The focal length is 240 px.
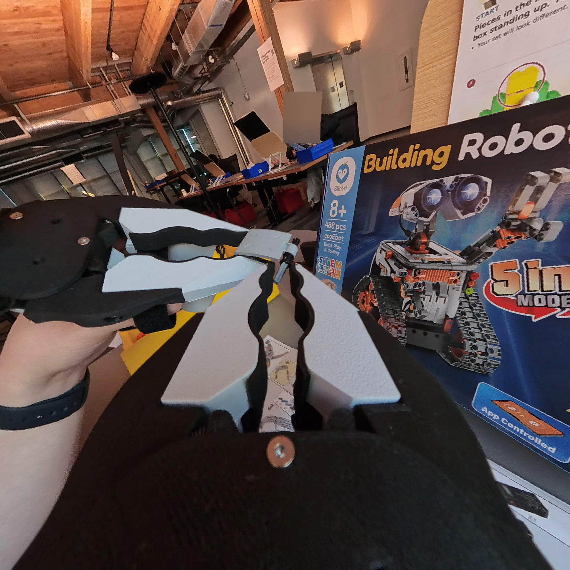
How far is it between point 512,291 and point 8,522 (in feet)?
1.446

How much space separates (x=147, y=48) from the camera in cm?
449.7

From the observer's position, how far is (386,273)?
0.250 m

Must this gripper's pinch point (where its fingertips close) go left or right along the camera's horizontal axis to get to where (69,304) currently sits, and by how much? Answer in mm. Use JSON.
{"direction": "left", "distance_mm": 110}

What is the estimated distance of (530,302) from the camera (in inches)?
6.21

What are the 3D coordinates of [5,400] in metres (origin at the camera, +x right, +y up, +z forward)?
(-0.205, -0.085, 0.175)

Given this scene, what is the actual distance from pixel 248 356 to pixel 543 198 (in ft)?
0.670

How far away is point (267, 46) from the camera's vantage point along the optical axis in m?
2.752

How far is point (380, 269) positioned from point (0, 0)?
555.5cm

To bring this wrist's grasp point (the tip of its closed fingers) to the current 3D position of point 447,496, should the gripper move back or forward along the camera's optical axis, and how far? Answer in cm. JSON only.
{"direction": "back", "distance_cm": 10.9}

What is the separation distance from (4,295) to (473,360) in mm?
299

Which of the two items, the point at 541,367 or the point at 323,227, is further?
the point at 323,227

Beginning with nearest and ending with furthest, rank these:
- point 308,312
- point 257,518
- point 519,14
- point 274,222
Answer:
point 257,518 < point 308,312 < point 519,14 < point 274,222

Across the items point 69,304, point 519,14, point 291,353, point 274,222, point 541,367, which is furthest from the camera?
point 274,222

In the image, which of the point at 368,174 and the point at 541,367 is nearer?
the point at 541,367

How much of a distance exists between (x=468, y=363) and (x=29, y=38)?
6.442 meters

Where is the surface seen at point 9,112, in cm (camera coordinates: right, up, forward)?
(-505.4, 316.0, 438.5)

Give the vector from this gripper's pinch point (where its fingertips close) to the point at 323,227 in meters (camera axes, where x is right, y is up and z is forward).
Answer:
(0.055, 0.066, 0.176)

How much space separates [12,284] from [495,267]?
293 mm

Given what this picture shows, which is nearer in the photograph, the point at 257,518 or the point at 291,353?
the point at 257,518

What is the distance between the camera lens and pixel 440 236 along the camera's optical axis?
203 mm

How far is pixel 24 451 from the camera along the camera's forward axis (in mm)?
200

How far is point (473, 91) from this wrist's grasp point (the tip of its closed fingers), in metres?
0.265

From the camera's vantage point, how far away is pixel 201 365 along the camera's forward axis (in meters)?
0.073

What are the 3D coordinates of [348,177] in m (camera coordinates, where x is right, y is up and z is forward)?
(0.076, 0.129, 0.286)

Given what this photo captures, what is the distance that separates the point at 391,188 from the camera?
239 mm

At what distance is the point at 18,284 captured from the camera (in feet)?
0.393
